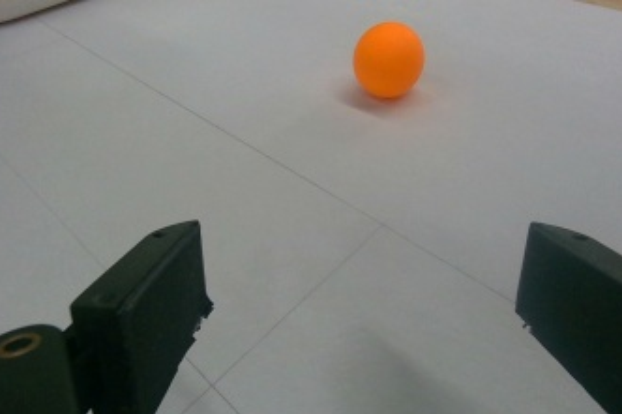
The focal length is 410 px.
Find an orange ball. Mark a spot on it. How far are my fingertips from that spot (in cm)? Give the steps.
Where the fingertips would meet: at (355, 248), depth ≈ 11.2 cm
Orange ball: at (388, 51), depth ≈ 21.5 cm
Forward = object depth − fingertip depth = 21.5 − 11.2 = 10.3 cm
Right of the fingertips ≈ 2.6 cm
Down from the fingertips ≈ -9.8 cm
Total distance = √(forward² + right² + down²) = √(10.3² + 2.6² + (-9.8)²) = 14.5 cm
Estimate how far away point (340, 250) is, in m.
0.169
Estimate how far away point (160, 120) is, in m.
0.236
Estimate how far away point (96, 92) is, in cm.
26.0
